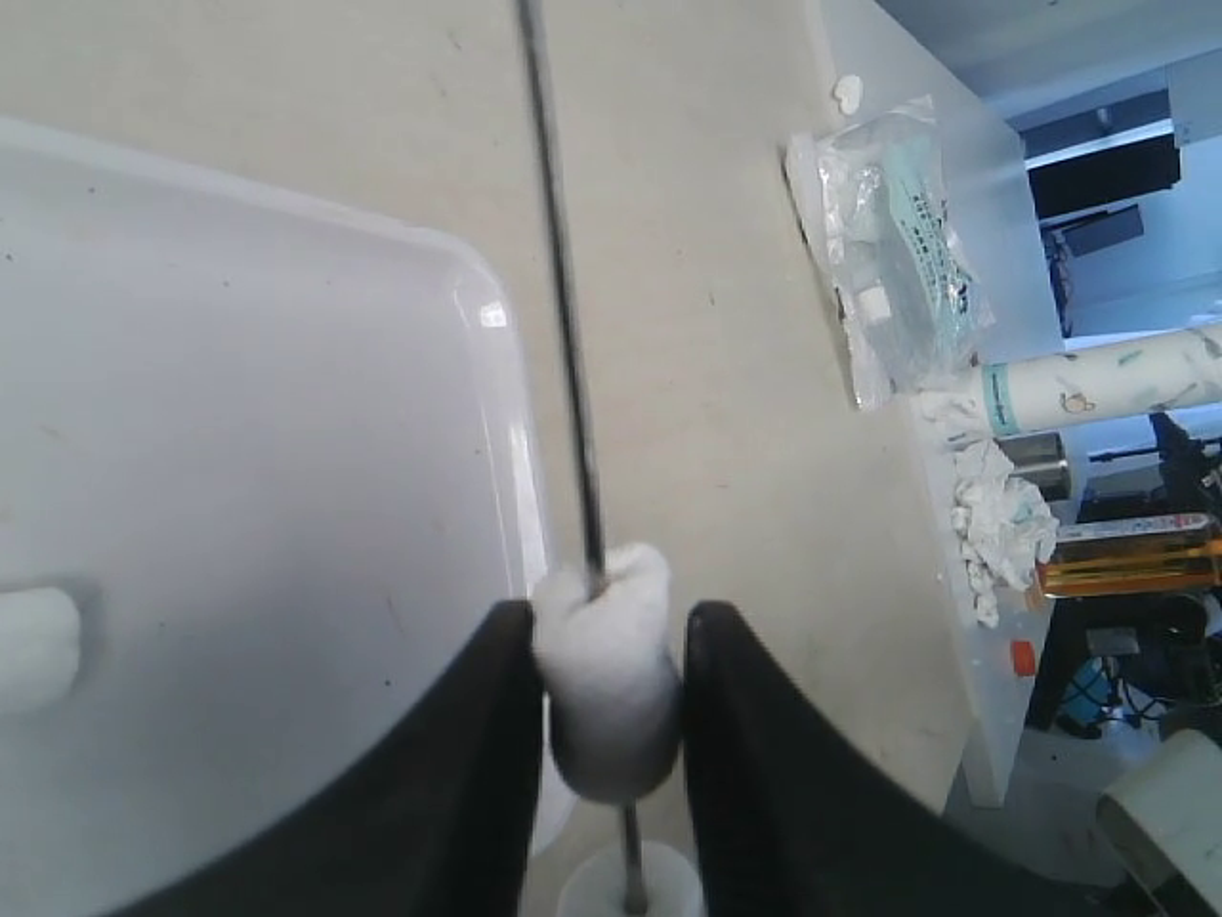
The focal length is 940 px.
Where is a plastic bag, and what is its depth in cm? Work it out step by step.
Location: (867, 190)
Edge pixels: (855, 127), (934, 385)
Size in pixels = √((934 − 855)² + (385 − 127)²) = 270 px
True size ≈ 21.7 cm
Depth = focal length × true size / size in pixels = 940 × 21.7 / 270 = 75.5 cm
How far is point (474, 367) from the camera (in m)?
0.318
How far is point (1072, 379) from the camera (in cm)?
80.3
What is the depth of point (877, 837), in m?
0.069
